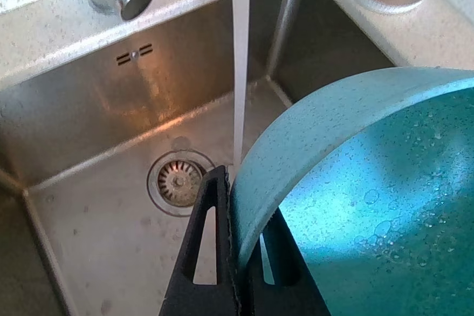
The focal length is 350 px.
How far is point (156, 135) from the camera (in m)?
0.587
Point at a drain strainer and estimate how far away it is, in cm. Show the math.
Location: (179, 167)
Endpoints: (161, 209), (190, 150)
Size in pixels = √((190 - 161)² + (209 - 150)²) = 66 px
Actual size ≈ 11.2 cm
Distance = focal length · actual size / size in pixels = 350 · 11.2 / 66 = 59.4 cm
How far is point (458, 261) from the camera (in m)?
0.139
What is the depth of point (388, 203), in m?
0.150
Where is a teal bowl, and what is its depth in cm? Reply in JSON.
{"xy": [392, 164], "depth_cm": 14.3}
